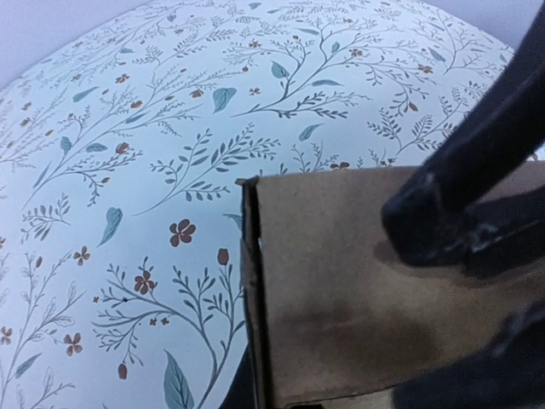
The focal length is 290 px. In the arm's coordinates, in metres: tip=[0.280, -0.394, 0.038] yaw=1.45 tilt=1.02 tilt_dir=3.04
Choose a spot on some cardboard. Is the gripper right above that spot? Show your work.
Cardboard: at (347, 321)
Where the gripper would land: (270, 350)
Offset right in the image ≈ 0.014 m
Offset up in the image ≈ 0.001 m
Image right, in the arm's axes = (cos(yaw), sin(yaw)) = (cos(1.45), sin(1.45)) = (0.121, 0.993)
Image up, in the arm's axes = (-sin(yaw), cos(yaw)) = (-0.993, 0.121)
Move = offset right × image right + offset up × image up = 0.014 × (0.121, 0.993) + 0.001 × (-0.993, 0.121) = (0.001, 0.014) m
Goal = tip + move = (0.280, -0.394) + (0.001, 0.014) = (0.281, -0.380) m
Length of the move = √(0.001² + 0.014²) = 0.014 m
Lined up (within 0.02 m)? 0.014 < 0.02, so yes
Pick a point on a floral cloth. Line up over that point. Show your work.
Floral cloth: at (134, 132)
Where the gripper would land: (270, 350)
Offset right in the image ≈ -0.109 m
Offset up in the image ≈ 0.152 m
Image right, in the arm's axes = (cos(yaw), sin(yaw)) = (cos(1.45), sin(1.45)) = (0.121, 0.993)
Image up, in the arm's axes = (-sin(yaw), cos(yaw)) = (-0.993, 0.121)
Move = offset right × image right + offset up × image up = -0.109 × (0.121, 0.993) + 0.152 × (-0.993, 0.121) = (-0.164, -0.090) m
Goal = tip + move = (0.280, -0.394) + (-0.164, -0.090) = (0.116, -0.484) m
Length of the move = √((-0.164)² + (-0.090)²) = 0.187 m
Lined up already (within 0.02 m)? 0.187 ≥ 0.02, so no
